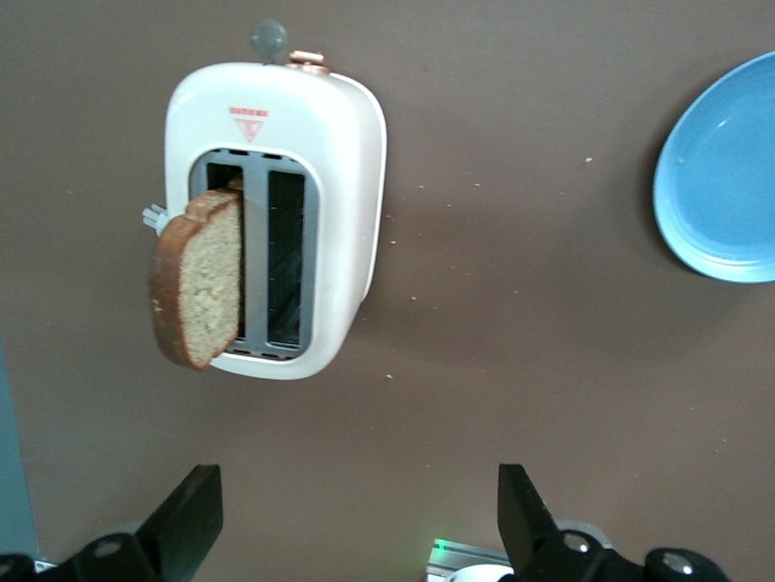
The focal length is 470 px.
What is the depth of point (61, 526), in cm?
69.3
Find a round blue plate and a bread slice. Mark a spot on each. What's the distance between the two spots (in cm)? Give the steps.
Round blue plate: at (715, 181), depth ≈ 42.2 cm
Bread slice: at (197, 266), depth ≈ 27.9 cm
Difference across the image ≈ 41.8 cm
Depth difference = 42.2 - 27.9 = 14.3 cm
Distance = √(difference across the image² + depth difference²) = √(41.8² + 14.3²) = 44.2 cm
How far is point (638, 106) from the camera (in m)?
0.410
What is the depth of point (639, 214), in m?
0.445
